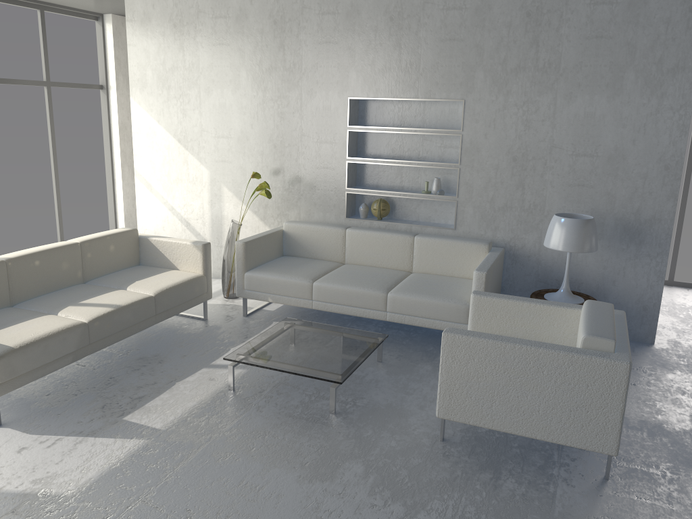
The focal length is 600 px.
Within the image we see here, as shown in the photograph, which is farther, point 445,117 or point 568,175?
point 445,117

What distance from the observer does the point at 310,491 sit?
254 cm

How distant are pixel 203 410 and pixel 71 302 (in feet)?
3.87

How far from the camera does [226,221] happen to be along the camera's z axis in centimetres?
549

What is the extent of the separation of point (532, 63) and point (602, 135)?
0.70 m

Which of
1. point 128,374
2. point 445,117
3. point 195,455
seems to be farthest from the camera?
point 445,117

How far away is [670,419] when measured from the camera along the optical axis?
10.6ft

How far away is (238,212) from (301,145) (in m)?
0.88

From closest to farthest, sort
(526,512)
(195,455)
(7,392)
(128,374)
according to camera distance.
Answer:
1. (526,512)
2. (195,455)
3. (7,392)
4. (128,374)

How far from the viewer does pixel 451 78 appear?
446cm

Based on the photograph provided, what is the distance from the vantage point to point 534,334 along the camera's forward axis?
3.26 m

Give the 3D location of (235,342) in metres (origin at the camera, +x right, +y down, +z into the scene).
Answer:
(-0.76, 0.57, 4.11)

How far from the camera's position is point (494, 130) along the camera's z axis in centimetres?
442

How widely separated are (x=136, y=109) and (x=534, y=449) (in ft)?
15.0

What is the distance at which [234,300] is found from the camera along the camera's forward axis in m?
5.02

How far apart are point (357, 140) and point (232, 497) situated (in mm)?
3311

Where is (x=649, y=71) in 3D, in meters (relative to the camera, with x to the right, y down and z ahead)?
(2.00, -1.24, 3.96)

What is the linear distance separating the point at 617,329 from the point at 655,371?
1276 mm

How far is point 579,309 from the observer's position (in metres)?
3.14

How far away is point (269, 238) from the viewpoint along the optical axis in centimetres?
482

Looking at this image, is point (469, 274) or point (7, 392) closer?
point (7, 392)

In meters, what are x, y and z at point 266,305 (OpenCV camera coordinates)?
(-0.65, 0.37, 4.92)

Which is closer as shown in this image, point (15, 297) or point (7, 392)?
point (7, 392)
